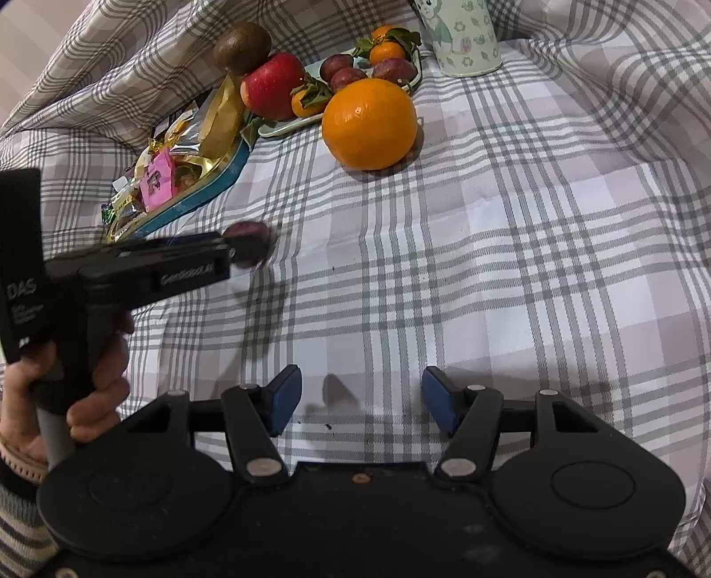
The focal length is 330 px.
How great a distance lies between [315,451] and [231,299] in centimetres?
14.5

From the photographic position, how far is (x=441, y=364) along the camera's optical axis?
17.1 centimetres

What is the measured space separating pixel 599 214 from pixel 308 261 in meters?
0.201

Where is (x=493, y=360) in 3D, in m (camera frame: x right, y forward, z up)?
(0.067, 0.160, -0.035)

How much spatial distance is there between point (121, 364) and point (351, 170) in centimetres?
21.8

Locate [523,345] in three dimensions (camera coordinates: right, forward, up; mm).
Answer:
(83, 157, -27)

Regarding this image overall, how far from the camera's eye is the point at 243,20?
0.979ft

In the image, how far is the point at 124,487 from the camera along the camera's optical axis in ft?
0.135

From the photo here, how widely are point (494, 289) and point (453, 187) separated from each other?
8.0 cm

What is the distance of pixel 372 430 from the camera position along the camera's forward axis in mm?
173

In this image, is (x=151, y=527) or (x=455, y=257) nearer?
(x=151, y=527)

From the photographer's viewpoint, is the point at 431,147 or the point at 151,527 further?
the point at 431,147

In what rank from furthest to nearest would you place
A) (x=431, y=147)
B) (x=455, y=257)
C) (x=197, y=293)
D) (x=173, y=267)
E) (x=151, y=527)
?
(x=197, y=293) > (x=431, y=147) > (x=455, y=257) > (x=173, y=267) > (x=151, y=527)

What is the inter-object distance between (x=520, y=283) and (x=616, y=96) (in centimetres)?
16.5

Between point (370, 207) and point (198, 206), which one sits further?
point (198, 206)

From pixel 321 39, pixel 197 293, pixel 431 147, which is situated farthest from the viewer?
pixel 321 39

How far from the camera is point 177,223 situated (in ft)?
1.154

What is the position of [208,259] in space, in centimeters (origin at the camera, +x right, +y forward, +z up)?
(-8.3, 16.4, 1.7)

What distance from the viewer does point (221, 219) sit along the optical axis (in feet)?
1.007

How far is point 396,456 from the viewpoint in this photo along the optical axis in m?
0.162

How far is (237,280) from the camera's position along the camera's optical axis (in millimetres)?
265

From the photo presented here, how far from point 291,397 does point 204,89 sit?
50.8cm

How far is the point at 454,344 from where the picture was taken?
172mm
